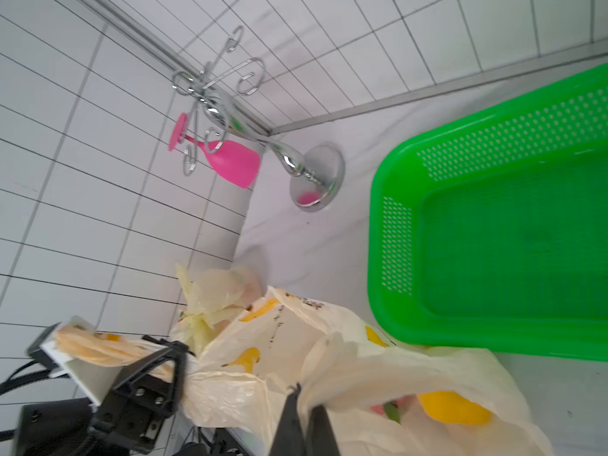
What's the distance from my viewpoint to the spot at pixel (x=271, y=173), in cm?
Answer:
It's 84.0 cm away.
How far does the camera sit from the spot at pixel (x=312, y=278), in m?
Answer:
0.613 m.
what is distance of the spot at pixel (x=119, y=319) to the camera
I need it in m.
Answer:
0.689 m, roughly.
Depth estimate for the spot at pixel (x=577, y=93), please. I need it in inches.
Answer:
It's 12.4 in away.
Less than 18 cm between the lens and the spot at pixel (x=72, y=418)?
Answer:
No.
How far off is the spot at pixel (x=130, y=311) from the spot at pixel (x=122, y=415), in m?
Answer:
It comes to 0.491 m.
